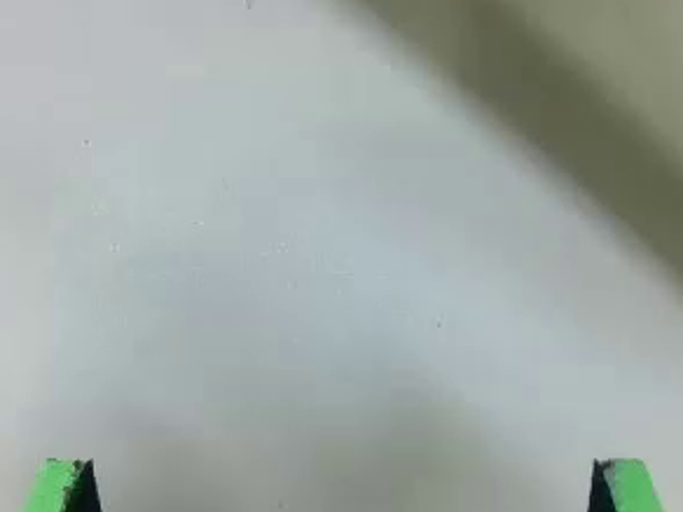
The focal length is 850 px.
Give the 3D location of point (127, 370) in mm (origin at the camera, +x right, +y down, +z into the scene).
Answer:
(-61, 33, 236)

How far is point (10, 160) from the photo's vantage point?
23.6cm

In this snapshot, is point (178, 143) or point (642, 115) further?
point (642, 115)

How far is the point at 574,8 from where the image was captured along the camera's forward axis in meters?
0.264

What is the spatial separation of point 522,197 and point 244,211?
0.085 m

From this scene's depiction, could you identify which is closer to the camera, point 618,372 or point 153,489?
point 153,489

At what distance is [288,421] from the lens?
241mm

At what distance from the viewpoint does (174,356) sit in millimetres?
238

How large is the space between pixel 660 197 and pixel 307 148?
0.116 metres

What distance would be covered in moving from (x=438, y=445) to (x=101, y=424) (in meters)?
0.099

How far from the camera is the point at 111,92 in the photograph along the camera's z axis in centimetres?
24.1

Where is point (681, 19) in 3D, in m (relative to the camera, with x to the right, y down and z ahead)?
(0.118, -0.082, 0.270)

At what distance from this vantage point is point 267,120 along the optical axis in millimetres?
247

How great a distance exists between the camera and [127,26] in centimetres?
24.3

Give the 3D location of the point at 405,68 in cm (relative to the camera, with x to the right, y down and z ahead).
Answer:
(2.0, -5.7, 25.4)

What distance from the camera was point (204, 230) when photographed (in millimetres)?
242

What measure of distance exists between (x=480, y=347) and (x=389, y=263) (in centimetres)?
3.7

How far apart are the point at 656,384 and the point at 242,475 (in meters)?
0.133

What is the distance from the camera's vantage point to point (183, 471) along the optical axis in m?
0.236

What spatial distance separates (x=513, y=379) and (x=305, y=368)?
0.208 ft

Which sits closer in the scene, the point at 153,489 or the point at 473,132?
the point at 153,489
